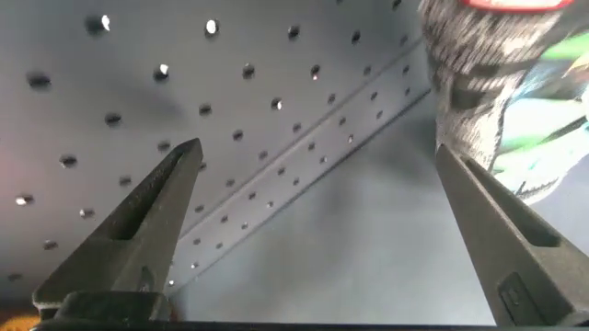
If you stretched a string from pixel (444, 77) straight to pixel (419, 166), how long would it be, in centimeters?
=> 12.1 cm
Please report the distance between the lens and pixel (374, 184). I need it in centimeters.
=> 21.2 cm
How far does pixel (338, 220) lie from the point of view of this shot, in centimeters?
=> 21.2 cm
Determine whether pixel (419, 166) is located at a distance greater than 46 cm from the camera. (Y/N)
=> N
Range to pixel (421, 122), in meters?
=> 0.216 m
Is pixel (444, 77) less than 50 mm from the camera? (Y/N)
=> N
